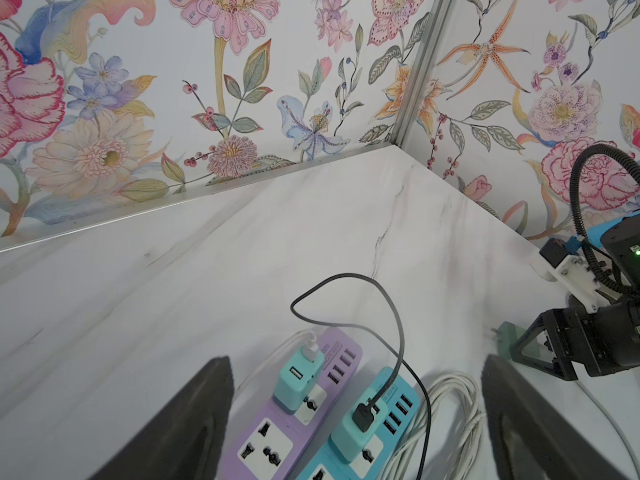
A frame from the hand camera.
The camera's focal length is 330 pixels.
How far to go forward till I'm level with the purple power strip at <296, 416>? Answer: 114 mm
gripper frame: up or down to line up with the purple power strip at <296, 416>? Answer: down
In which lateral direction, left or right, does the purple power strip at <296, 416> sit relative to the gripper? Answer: left
